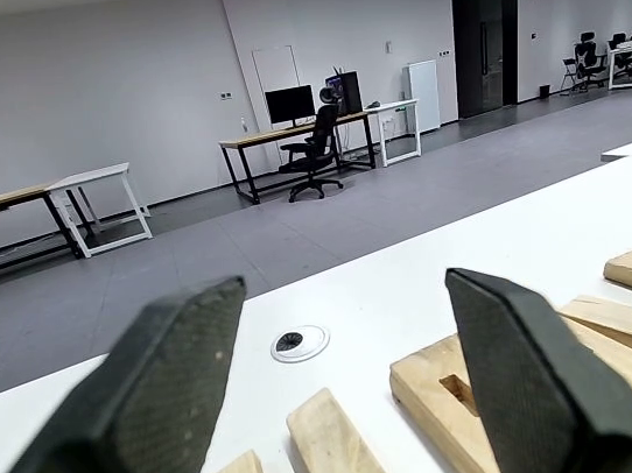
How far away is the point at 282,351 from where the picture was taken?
35.6cm

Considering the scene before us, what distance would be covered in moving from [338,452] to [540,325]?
0.192 metres

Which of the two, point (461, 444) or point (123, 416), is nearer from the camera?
point (123, 416)

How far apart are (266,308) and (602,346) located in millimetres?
334

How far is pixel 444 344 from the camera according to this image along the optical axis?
0.270 meters

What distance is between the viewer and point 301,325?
0.395 metres

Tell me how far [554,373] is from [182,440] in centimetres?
6.5

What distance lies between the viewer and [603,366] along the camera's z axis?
0.053 meters

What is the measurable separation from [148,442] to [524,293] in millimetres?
72

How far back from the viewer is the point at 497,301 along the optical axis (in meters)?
0.068

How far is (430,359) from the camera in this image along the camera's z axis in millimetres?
258

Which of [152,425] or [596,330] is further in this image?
[596,330]

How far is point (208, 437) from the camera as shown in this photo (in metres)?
0.072

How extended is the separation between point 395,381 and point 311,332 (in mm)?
137

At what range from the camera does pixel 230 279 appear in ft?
0.300

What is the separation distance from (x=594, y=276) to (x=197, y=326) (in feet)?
1.432

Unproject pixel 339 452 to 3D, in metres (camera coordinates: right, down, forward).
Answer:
(0.015, 0.135, 0.208)

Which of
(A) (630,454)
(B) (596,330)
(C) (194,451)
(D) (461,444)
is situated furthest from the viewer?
(B) (596,330)

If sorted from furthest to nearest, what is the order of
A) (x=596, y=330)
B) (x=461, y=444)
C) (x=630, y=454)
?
(x=596, y=330) > (x=461, y=444) > (x=630, y=454)

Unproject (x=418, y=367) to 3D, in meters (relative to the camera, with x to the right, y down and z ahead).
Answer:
(0.076, 0.098, 0.253)

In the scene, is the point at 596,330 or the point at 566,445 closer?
the point at 566,445

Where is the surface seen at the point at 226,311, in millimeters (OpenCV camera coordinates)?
(-22, 18, 85)

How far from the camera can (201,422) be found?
69 mm
